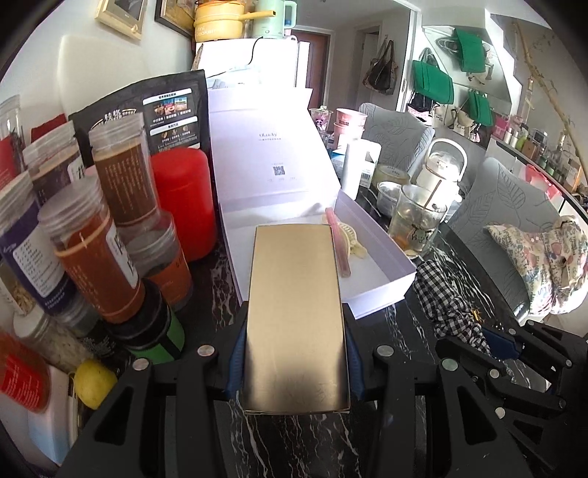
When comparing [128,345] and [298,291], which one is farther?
[128,345]

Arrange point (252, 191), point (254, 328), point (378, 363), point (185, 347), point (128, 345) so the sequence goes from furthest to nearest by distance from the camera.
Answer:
point (252, 191), point (185, 347), point (128, 345), point (254, 328), point (378, 363)

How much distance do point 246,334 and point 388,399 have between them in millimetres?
66

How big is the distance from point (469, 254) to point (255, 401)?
515mm

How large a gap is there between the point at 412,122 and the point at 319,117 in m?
0.356

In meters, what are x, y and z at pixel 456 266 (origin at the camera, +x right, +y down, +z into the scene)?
(0.322, 0.035, 0.359)

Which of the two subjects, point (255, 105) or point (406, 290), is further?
point (255, 105)

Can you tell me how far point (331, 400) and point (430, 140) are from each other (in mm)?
740

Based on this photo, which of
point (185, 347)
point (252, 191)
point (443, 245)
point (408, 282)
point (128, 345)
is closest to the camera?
point (128, 345)

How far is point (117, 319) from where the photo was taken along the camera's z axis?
0.487 feet

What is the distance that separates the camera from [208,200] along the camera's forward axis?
292 millimetres

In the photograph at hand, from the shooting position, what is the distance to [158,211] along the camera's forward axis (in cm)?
20.9

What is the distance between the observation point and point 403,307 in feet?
0.943

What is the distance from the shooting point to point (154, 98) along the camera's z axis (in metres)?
0.240

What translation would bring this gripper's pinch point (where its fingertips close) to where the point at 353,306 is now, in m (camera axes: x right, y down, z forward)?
(0.069, 0.030, 0.111)

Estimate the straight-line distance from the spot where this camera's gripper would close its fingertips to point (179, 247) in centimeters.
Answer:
17.1

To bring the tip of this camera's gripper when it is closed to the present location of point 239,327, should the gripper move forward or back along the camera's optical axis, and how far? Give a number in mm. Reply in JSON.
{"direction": "back", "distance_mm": 37}

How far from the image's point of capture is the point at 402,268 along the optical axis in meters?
0.290

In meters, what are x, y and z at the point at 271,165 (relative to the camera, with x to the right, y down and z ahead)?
(-0.037, -0.147, 0.379)

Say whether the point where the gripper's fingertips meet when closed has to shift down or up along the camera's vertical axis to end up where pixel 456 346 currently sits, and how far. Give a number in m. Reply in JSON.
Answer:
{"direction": "down", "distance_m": 0.026}

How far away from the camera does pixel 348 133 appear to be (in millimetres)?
529

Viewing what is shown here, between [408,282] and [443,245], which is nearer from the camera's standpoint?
[408,282]

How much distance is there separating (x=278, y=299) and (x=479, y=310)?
0.385 m

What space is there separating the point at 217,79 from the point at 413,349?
722 mm

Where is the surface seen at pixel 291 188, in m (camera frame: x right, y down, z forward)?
(-0.002, -0.102, 0.376)

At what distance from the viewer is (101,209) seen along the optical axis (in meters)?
0.117

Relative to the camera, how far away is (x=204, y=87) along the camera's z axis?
0.291 metres
